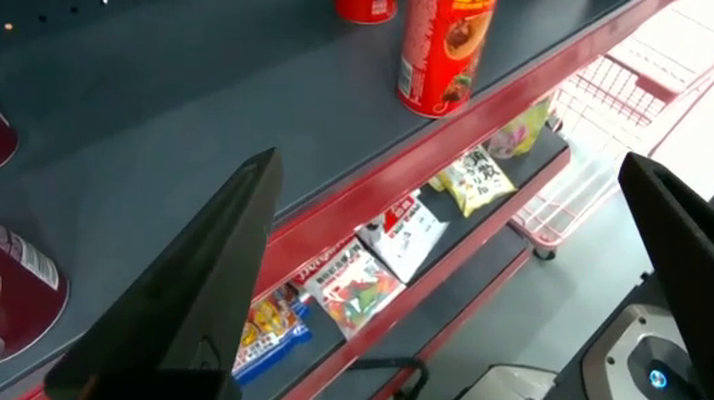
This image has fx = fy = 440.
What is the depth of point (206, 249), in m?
0.086
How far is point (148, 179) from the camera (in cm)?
31.3
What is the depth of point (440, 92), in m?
0.369
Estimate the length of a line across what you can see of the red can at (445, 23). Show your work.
Physical span ≈ 6.1 cm
Edges: (409, 19), (487, 29)
Span in pixels = sqrt((487 - 409)^2 + (29 - 19)^2) = 79 px
